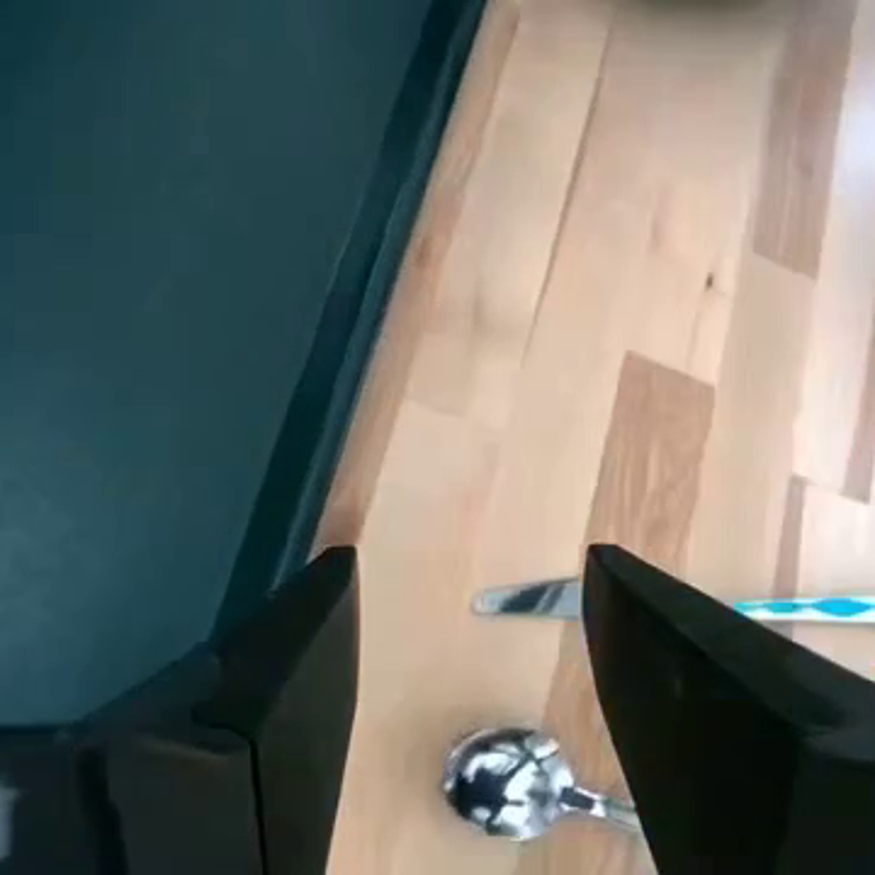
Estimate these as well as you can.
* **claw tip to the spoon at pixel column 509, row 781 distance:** 187 millimeters
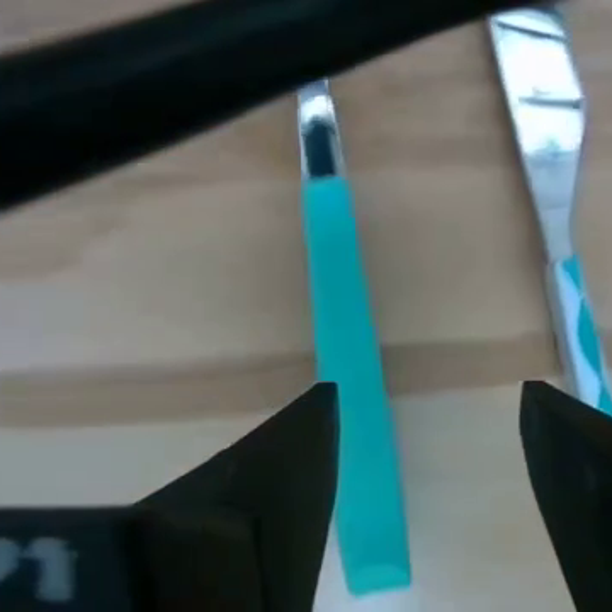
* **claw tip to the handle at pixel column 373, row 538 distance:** 62 millimeters
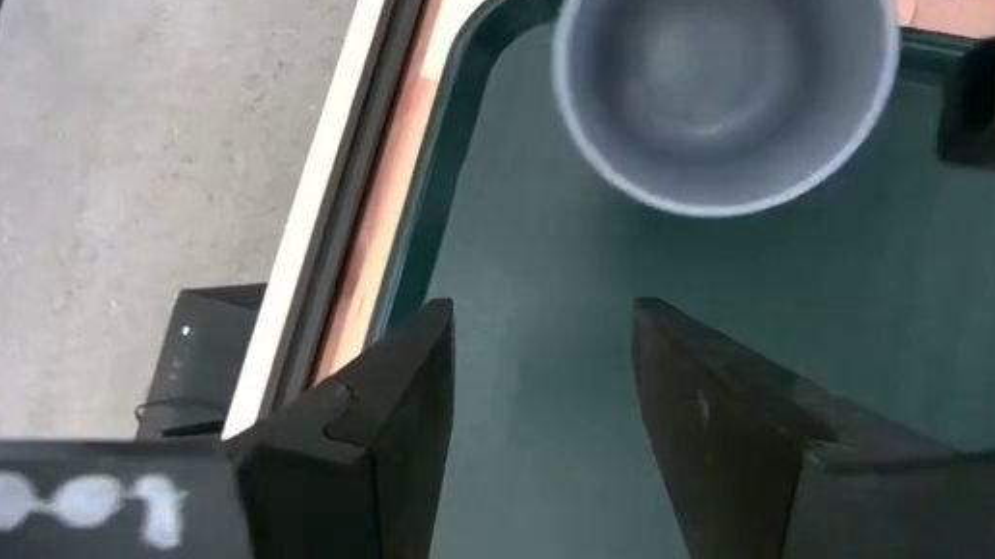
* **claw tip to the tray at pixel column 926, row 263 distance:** 297 millimeters
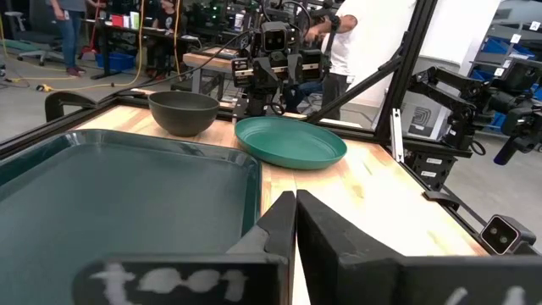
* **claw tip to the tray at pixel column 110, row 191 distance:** 353 millimeters
